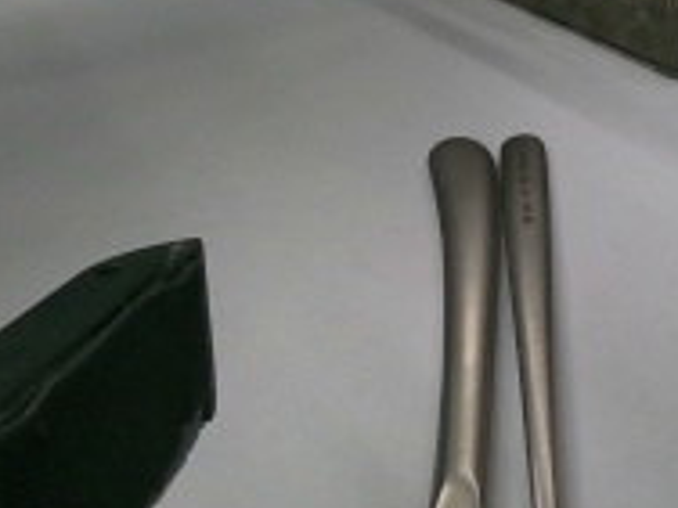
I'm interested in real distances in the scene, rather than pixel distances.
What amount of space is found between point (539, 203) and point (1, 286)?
0.482 ft

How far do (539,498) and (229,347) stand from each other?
8.5cm

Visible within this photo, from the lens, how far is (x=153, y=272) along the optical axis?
86 mm

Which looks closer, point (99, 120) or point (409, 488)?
point (409, 488)

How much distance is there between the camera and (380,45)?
0.899ft

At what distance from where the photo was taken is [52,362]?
0.235 feet

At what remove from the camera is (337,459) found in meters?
0.170

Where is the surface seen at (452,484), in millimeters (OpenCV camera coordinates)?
(23, 46, 156)

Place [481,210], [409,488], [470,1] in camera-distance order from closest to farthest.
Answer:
1. [409,488]
2. [481,210]
3. [470,1]

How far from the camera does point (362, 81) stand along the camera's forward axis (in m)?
0.262

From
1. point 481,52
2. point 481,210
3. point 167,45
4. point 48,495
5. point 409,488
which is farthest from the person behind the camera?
point 167,45

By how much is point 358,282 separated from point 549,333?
0.170ft

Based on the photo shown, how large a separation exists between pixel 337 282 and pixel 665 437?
0.291ft

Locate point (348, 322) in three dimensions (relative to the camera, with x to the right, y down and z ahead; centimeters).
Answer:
(0.3, 1.6, 19.4)

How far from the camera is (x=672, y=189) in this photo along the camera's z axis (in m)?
0.195

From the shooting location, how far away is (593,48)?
24.4cm

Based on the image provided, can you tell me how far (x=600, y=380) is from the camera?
0.537 feet

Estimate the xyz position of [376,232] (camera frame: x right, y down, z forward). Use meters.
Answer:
(0.011, -0.006, 0.212)

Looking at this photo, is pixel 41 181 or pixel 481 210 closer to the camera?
pixel 481 210

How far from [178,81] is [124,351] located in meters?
0.222

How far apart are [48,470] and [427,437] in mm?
108

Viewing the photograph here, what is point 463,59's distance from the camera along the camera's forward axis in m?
0.257

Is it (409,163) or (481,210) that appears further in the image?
(409,163)
